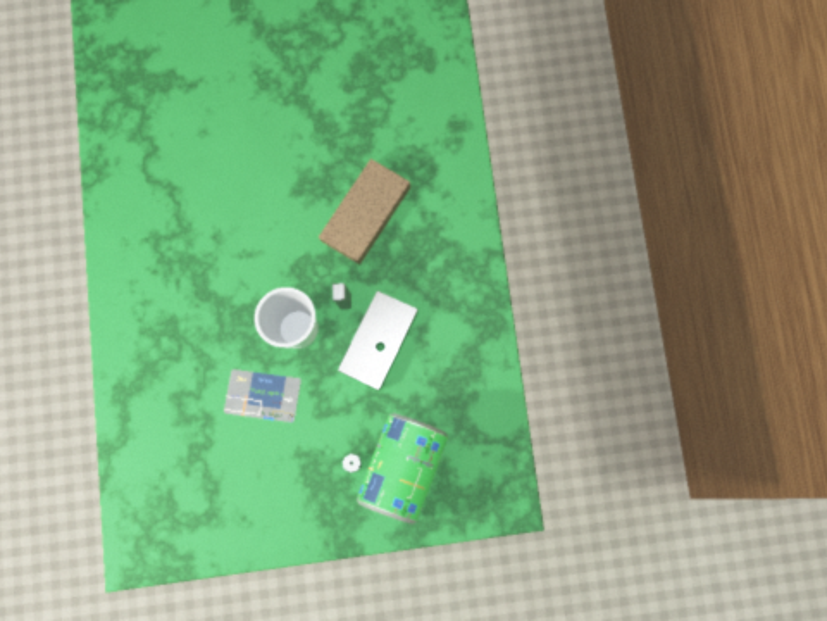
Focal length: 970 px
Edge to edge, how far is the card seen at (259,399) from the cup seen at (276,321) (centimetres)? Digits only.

3.5

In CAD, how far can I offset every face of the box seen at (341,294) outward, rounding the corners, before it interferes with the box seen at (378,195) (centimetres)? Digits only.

3.8

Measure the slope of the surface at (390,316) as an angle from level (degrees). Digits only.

0

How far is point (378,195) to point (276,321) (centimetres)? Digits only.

19.8

